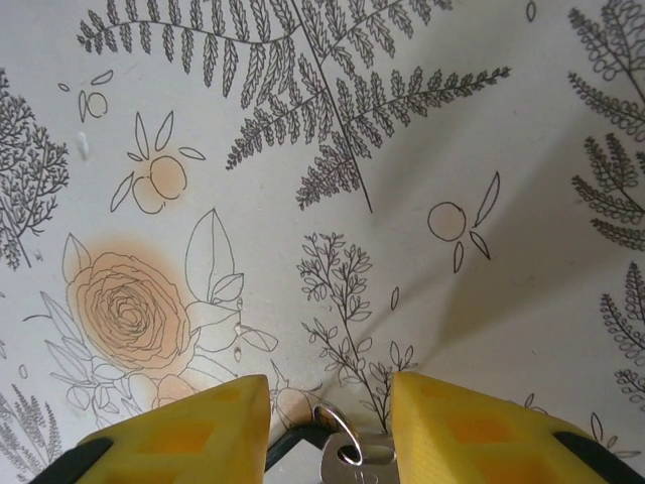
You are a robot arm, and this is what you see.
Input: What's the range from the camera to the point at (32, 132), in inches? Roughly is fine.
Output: 4 inches
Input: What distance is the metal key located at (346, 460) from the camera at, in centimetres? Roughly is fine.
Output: 10 centimetres
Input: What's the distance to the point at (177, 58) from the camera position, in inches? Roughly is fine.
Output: 3 inches
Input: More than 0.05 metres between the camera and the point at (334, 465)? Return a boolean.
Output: true
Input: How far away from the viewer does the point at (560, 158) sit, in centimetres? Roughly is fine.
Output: 7 centimetres
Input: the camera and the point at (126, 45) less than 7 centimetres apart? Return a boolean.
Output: false
